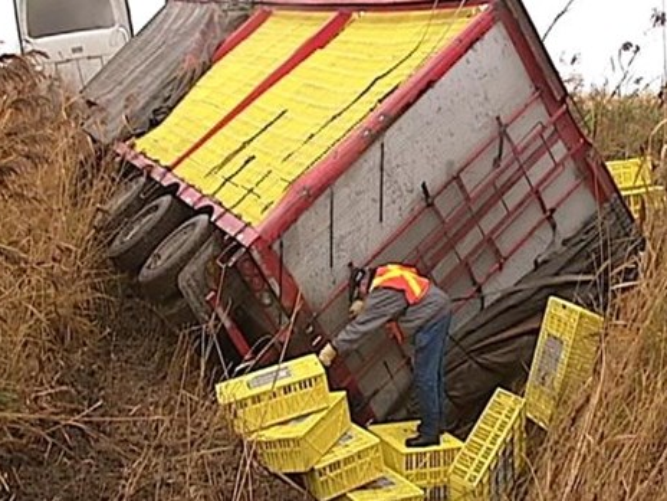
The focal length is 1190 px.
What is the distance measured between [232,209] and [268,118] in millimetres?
776

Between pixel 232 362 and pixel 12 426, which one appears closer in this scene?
pixel 12 426

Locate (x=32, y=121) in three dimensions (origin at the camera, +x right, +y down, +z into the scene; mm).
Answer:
(-1355, -579, 5359)

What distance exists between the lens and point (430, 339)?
4.83m

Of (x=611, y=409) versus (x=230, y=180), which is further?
(x=230, y=180)

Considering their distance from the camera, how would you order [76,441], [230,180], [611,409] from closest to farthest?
[611,409], [76,441], [230,180]

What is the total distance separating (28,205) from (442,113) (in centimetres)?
195

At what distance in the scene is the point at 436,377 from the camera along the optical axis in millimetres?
4878

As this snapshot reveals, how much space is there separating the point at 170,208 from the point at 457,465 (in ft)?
6.82

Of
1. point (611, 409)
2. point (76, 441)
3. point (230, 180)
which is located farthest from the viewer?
point (230, 180)

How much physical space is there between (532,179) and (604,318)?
104cm

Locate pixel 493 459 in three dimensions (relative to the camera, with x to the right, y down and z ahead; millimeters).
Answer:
(594, 775, 4409)

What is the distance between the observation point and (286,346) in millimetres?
4965

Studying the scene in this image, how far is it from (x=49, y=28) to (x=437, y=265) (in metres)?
8.32

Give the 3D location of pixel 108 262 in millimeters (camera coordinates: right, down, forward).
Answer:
(-1123, 61, 5948)

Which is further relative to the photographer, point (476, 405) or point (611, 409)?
point (476, 405)

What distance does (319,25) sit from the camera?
258 inches

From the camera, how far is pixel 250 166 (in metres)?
5.56

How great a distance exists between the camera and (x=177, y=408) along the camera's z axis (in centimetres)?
485

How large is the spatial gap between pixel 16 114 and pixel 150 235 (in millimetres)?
1117

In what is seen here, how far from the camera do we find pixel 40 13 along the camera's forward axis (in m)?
12.4

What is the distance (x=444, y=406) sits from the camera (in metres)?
5.11

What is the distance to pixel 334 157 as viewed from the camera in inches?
199
